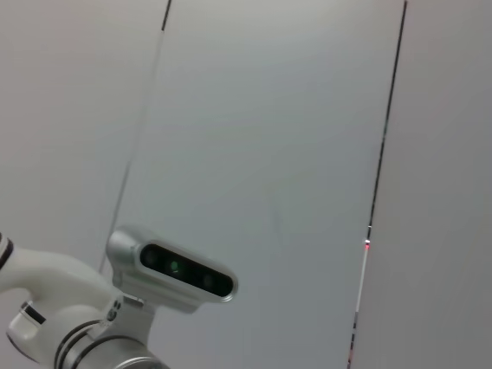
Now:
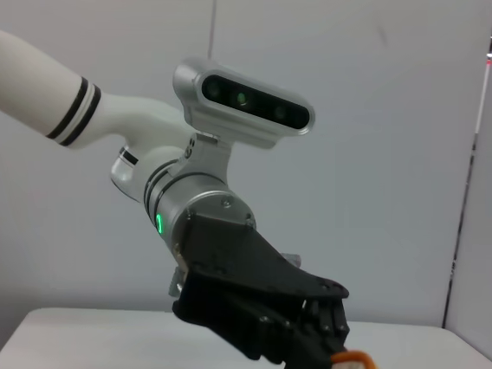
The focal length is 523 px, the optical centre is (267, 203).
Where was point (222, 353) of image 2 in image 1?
out of view
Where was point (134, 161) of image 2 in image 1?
[40, 319]
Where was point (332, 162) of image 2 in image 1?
[231, 329]
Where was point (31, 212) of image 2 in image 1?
out of view
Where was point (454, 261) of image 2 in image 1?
out of view
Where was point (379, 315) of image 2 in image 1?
out of view
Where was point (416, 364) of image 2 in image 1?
out of view
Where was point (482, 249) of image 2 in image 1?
out of view
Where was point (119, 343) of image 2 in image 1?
out of view
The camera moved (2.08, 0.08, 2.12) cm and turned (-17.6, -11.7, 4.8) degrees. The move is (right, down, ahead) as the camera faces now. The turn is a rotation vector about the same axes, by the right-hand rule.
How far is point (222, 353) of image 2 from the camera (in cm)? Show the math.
In image 1: out of view, so can't triangulate
Depth by eye: about 68.9 cm
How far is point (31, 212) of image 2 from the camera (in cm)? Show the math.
In image 1: out of view, so can't triangulate
Depth by eye: about 73.1 cm
